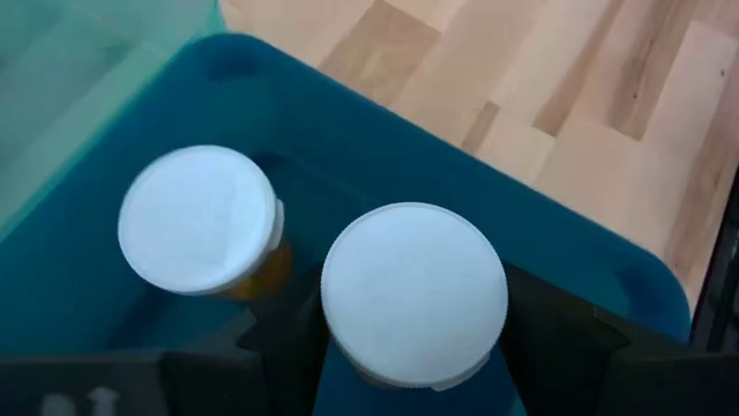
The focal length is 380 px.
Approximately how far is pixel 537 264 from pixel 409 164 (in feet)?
0.241

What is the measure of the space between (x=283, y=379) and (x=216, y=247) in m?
0.059

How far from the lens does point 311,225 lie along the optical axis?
18.5 centimetres

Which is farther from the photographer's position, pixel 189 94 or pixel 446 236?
pixel 189 94

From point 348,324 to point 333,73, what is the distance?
0.163 m

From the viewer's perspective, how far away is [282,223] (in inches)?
4.81

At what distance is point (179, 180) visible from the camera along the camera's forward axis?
0.117 metres

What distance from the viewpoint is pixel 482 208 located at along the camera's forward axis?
0.153m

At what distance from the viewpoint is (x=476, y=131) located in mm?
211

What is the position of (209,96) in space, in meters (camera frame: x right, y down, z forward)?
(-0.063, -0.044, 0.143)

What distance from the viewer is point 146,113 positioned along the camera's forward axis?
4.89 inches

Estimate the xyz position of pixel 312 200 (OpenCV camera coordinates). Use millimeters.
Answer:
(-31, -6, 189)

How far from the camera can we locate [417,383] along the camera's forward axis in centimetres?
8.7

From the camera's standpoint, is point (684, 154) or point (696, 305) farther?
point (684, 154)

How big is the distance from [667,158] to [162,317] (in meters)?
0.283

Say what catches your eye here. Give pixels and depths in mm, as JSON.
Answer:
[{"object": "white-capped medicine bottle", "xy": [412, 294], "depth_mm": 93}, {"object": "dark blue bin", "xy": [577, 250], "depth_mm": 144}]

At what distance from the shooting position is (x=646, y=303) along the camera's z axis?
12.9 cm

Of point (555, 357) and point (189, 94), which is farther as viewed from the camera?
point (189, 94)
